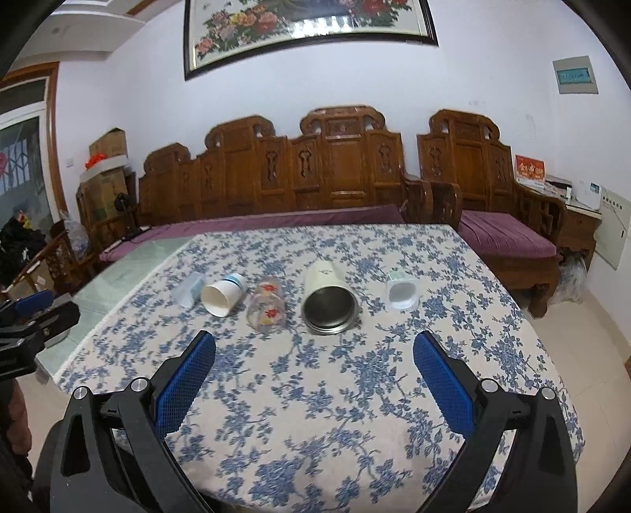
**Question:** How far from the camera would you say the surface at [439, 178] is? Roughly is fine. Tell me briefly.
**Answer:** About 4 ft.

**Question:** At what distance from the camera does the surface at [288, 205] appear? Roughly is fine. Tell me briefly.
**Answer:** Depth: 5 ft.

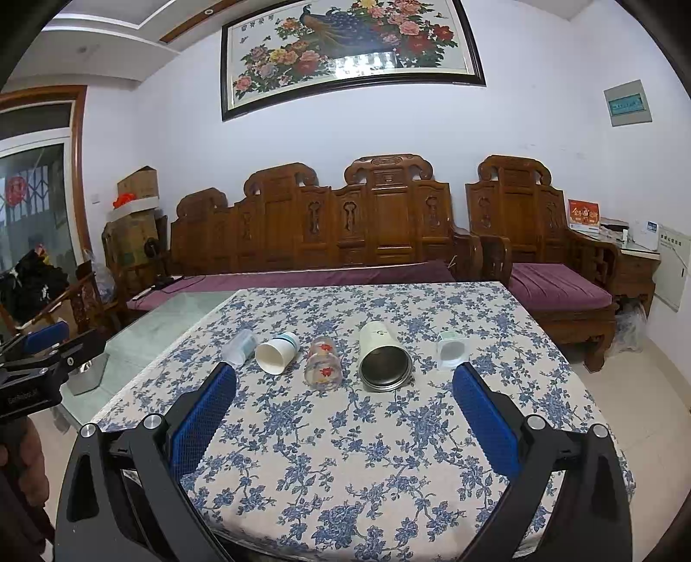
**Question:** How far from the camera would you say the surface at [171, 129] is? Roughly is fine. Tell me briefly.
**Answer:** About 5 ft.

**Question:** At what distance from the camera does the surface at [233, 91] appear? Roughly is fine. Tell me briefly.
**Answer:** Depth: 5 ft.

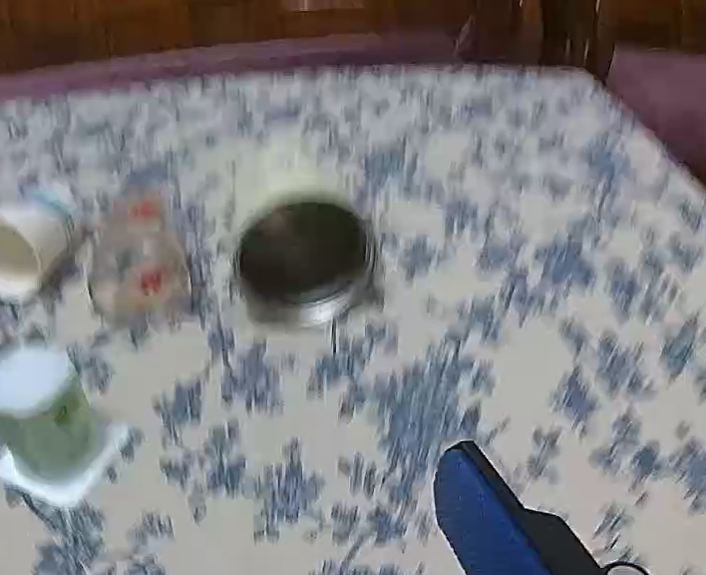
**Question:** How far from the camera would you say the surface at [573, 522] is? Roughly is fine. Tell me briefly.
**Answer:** About 1 ft.

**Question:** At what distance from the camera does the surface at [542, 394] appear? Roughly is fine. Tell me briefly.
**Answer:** Depth: 1 ft.

